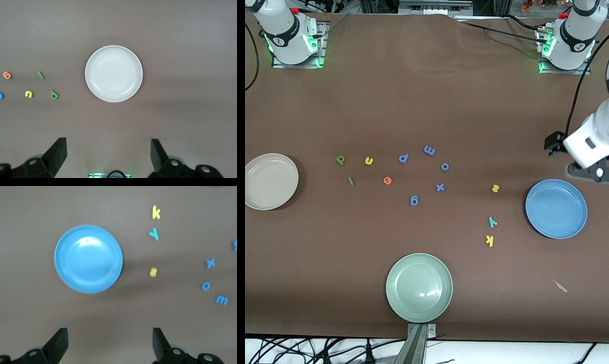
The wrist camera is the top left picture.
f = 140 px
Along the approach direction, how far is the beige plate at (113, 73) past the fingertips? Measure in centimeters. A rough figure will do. 36 cm forward.
